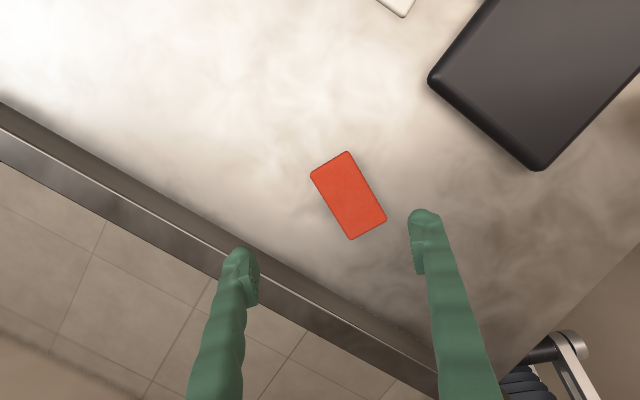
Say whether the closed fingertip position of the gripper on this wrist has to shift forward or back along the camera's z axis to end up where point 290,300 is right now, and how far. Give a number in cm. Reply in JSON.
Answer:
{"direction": "forward", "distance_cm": 11.8}

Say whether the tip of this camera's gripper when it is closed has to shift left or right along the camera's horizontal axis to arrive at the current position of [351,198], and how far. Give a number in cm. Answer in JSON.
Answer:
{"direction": "right", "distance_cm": 2.7}

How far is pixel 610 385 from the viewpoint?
2.773 ft

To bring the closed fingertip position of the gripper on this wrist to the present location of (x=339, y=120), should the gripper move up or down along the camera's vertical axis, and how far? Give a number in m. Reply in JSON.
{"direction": "up", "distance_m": 0.115}

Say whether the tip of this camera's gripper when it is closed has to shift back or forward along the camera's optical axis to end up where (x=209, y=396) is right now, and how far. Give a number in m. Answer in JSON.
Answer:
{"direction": "back", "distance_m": 0.100}

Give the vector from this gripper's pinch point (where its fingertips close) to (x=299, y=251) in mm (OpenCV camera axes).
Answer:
(-32, 34, 153)

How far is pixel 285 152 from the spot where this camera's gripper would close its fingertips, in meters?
0.156

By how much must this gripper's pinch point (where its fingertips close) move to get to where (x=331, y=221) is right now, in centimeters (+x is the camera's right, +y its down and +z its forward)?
(0.6, -0.4, 14.3)

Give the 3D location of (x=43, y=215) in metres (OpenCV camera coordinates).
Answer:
(-1.295, 0.073, 1.244)

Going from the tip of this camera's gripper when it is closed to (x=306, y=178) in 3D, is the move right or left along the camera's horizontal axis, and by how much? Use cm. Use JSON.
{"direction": "left", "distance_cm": 2.3}

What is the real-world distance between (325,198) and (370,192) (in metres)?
0.049

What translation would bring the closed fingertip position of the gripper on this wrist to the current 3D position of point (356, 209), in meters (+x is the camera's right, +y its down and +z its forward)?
(0.033, -0.019, 0.119)

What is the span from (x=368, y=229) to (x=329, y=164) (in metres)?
0.084

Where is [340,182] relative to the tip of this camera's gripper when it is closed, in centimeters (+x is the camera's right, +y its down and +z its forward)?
(1.5, -4.8, 11.3)

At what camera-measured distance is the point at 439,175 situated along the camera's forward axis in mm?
297

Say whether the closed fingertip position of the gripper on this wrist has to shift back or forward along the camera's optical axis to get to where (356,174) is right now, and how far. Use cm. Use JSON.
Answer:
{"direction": "forward", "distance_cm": 11.0}

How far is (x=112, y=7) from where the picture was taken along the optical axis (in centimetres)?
26.7

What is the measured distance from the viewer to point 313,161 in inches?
11.71

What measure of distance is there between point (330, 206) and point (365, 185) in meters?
0.044

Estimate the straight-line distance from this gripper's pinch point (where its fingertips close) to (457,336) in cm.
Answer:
10.5
